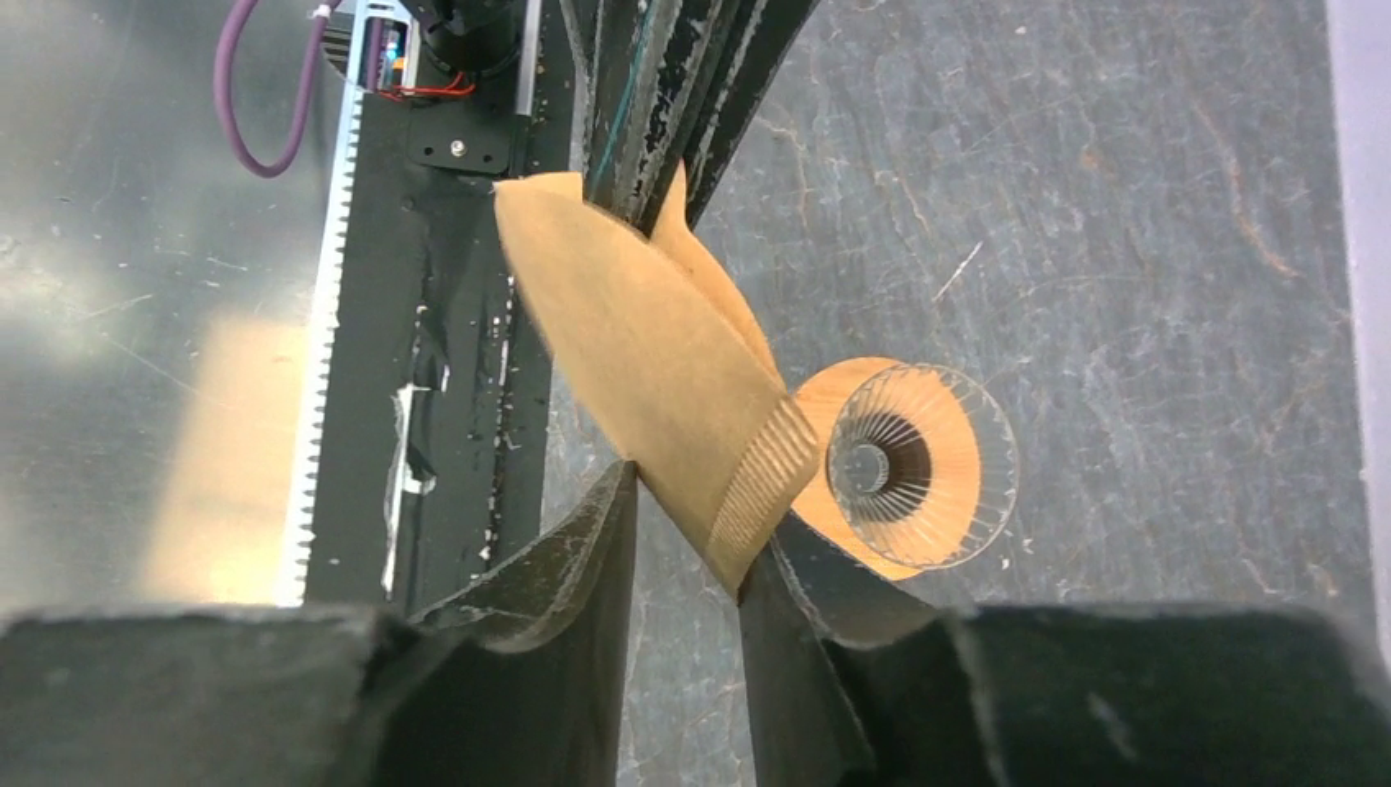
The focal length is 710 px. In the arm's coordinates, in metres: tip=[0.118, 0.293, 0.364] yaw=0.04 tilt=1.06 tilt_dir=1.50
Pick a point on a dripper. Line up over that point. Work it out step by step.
Dripper: pixel (911, 468)
Going straight down, the gripper lands at: (682, 478)
Gap right in the image ≈ 0.166 m
Gap up in the image ≈ 0.015 m
Image right, in the arm's axes = (cos(yaw), sin(yaw)) = (cos(0.04), sin(0.04)) = (0.999, 0.040)
Image up, in the arm's axes = (-sin(yaw), cos(yaw)) = (-0.040, 0.999)
Move = gap right × image right + gap up × image up = 0.166 × (0.999, 0.040) + 0.015 × (-0.040, 0.999) = (0.165, 0.022) m
Target = tip + move = (0.118, 0.293) + (0.165, 0.022) = (0.283, 0.315) m
Length of the move = √(0.165² + 0.022²) = 0.166 m
Lined up before the move (within 0.02 m)? 0.166 ≥ 0.02, so no
